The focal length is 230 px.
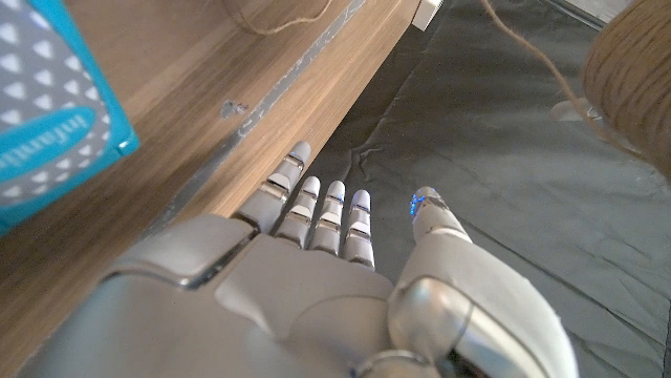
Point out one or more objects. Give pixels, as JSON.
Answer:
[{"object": "loose strand", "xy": [539, 55]}]

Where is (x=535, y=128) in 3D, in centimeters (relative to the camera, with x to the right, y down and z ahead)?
(50.4, -16.3, 60.0)

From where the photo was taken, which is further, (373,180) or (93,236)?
(373,180)

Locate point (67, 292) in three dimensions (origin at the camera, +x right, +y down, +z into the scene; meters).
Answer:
(-0.154, 0.050, 0.132)

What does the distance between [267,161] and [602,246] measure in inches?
29.34

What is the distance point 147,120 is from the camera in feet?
0.395

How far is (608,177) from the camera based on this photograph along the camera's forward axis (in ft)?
1.931

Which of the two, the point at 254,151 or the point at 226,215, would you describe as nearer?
the point at 254,151

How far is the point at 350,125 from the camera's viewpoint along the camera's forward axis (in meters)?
0.541

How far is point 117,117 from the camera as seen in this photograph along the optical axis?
3.05 inches

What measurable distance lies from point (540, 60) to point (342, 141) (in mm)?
654

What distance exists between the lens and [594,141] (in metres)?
0.614

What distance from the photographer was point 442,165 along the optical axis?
0.530 m

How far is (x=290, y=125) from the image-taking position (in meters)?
0.290

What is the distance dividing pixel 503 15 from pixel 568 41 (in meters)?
0.207

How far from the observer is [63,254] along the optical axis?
11.8 centimetres

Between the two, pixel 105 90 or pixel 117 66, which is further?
pixel 117 66

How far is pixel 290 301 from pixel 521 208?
2.077 feet
